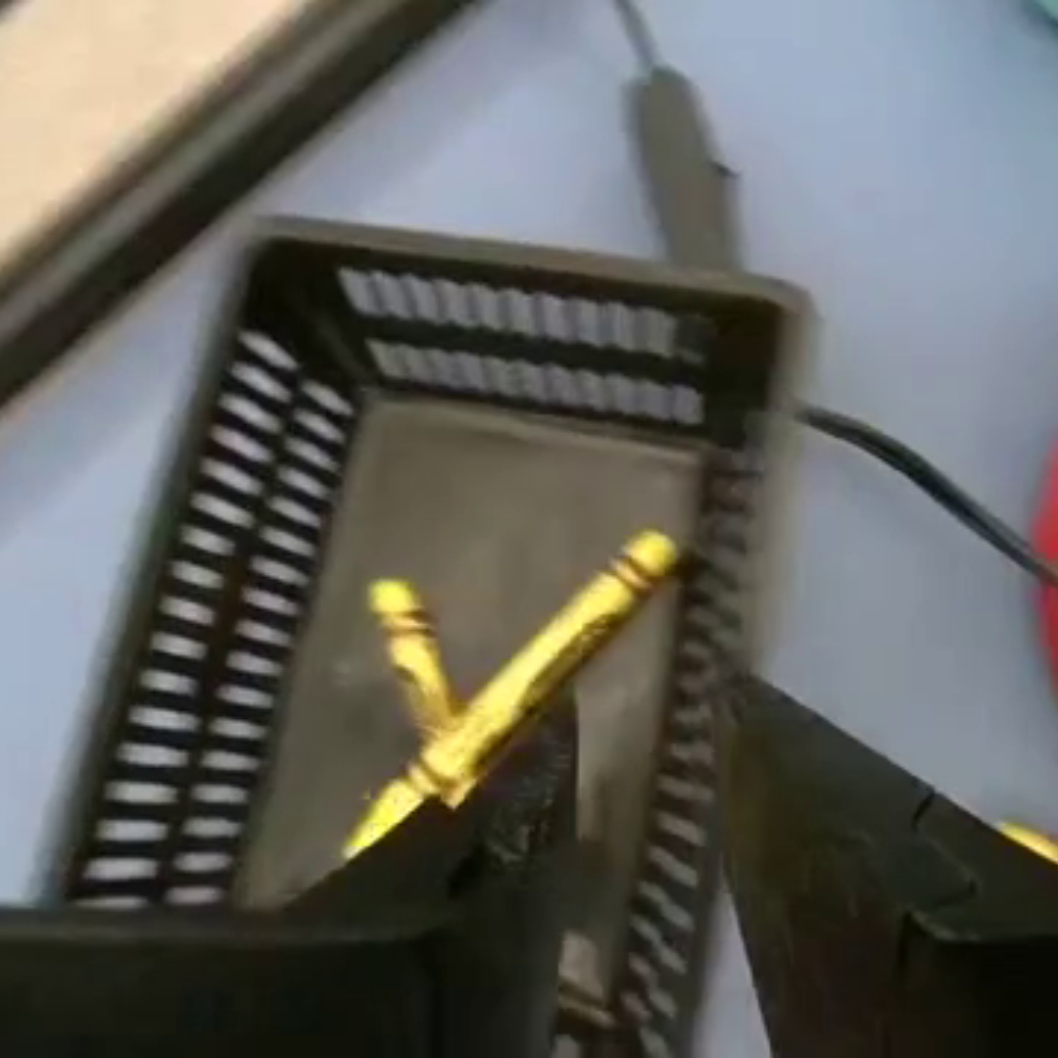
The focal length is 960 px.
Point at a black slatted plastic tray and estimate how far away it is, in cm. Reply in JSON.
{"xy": [483, 407], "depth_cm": 22.4}
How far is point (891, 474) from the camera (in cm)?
21.3
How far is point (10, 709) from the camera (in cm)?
22.9
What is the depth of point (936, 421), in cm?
21.5
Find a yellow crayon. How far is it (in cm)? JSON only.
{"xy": [392, 598], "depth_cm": 21.2}
